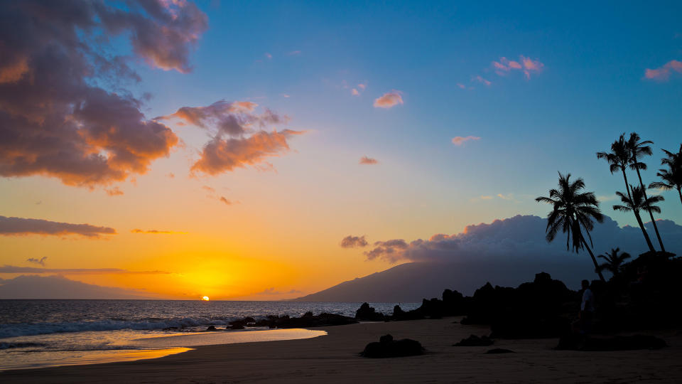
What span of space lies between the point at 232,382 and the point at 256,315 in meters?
70.4

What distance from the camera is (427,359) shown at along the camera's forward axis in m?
10.8

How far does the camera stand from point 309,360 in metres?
12.1

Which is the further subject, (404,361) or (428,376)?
(404,361)

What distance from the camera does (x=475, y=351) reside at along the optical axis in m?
12.2

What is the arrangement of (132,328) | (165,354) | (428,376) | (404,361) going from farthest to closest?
1. (132,328)
2. (165,354)
3. (404,361)
4. (428,376)

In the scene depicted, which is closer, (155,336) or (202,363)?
(202,363)

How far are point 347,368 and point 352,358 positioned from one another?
7.27 ft

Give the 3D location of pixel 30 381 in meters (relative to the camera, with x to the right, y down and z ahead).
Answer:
(-8.17, 4.99, 10.34)

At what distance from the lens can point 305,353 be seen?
14.7 metres

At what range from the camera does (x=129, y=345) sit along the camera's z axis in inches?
848

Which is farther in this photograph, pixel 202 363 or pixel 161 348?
pixel 161 348

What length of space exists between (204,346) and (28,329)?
2031 cm

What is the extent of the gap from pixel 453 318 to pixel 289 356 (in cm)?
2748

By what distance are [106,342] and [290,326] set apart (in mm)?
19420

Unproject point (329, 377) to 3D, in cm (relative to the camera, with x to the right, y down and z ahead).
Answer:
(-26, 407, 862)

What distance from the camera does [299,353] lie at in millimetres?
14539

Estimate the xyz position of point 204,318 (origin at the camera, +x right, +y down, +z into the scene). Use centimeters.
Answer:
(-1824, 1700, 5259)

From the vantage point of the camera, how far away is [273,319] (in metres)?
47.6

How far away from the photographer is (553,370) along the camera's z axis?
27.6 ft

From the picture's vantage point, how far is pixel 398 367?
963cm

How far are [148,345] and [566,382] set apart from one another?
2110cm

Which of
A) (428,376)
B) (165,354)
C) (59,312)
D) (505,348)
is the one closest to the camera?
(428,376)
